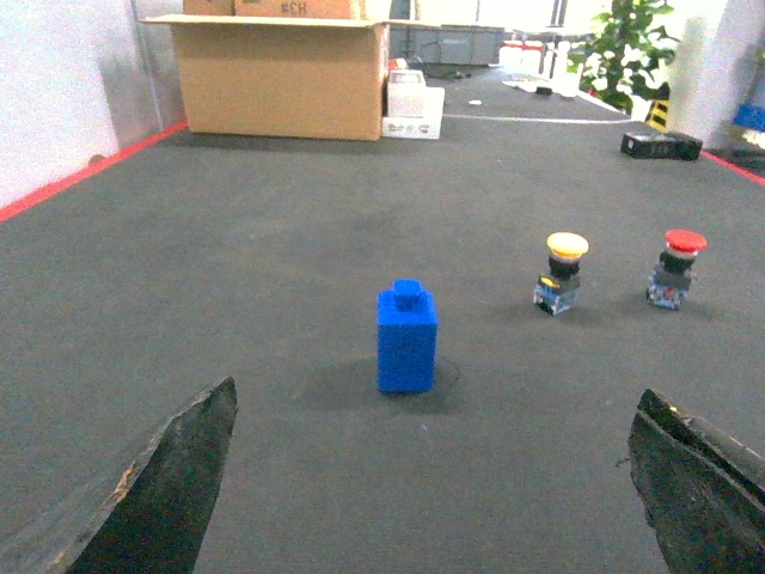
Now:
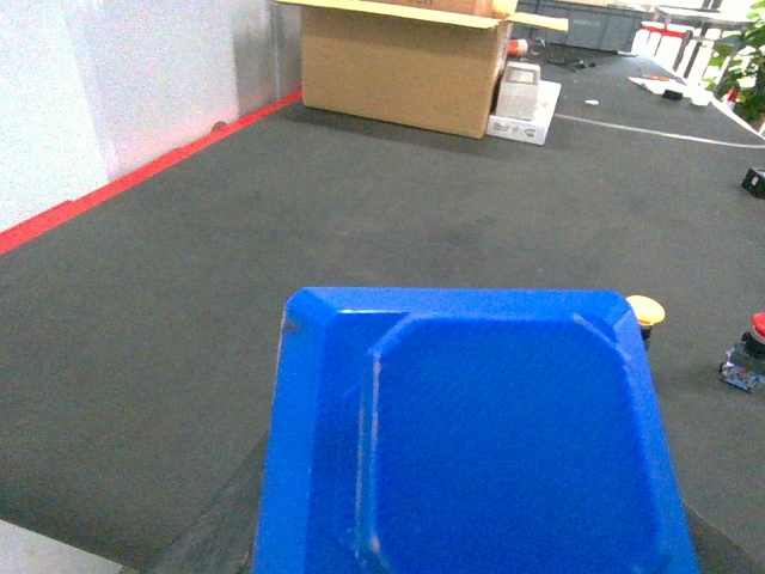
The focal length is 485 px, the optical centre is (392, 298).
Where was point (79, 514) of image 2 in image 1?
out of view
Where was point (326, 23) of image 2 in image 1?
[200, 43]
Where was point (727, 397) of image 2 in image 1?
[660, 317]
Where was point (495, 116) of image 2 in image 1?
[388, 118]
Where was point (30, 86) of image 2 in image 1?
out of view
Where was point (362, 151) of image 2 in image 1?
[259, 164]
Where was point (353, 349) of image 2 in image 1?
moved
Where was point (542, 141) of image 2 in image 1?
[436, 136]
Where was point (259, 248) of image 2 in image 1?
[160, 263]
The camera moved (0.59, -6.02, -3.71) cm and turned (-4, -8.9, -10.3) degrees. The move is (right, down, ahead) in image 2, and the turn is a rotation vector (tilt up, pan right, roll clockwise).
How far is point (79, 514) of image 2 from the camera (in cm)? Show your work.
In image 1: out of view, so can't triangulate
Depth by eye ≈ 36.3 cm
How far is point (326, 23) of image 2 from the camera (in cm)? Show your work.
In image 1: (200, 43)
Lens distortion: small
Corrected for the turn = (200, 43) rotated by (4, 8.9, 10.3) degrees = (327, -14)
Shift in y = -14 - 23 = -37 px
Pixels from centre = -14 - 298 = -312 px
Depth = (focal length × move down - pixels from centre × move ahead) / shift = (485 × (-6.02) - (-312) × (-3.71)) / (-37) = (-2919.7 - 1157.52) / (-37) = -4077.22 / (-37) = 110.2 cm
